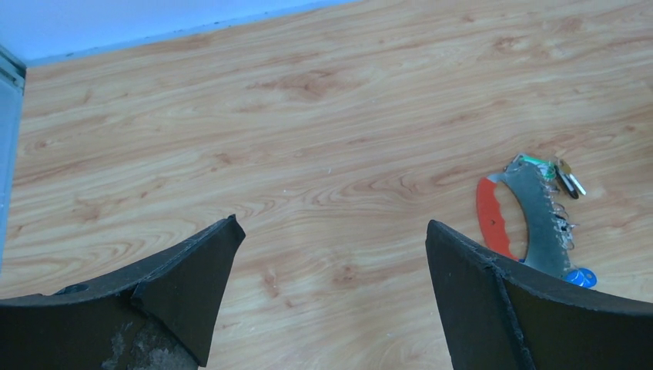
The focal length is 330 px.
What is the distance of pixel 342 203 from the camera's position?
422mm

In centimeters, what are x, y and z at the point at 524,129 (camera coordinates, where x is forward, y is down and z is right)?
(45.4, -8.1, 26.4)

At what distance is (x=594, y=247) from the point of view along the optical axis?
392 millimetres

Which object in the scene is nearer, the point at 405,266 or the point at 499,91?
the point at 405,266

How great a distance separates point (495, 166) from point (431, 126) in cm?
9.9

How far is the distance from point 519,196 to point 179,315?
420 millimetres

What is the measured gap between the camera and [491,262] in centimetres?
10.0

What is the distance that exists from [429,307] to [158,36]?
0.574 metres

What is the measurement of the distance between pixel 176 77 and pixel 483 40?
0.477 meters

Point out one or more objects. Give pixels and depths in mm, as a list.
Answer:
- red tag [493, 220]: 405 mm
- grey strap [540, 220]: 394 mm

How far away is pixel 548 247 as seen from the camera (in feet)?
1.254

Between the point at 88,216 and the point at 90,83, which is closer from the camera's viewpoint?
the point at 88,216

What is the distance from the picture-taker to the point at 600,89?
0.474 m

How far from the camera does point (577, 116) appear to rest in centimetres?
45.9

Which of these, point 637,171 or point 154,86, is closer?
point 637,171

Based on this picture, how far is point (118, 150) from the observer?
1.512 ft

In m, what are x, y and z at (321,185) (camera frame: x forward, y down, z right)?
(0.433, -0.004, -0.014)

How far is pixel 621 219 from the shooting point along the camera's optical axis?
0.403 m
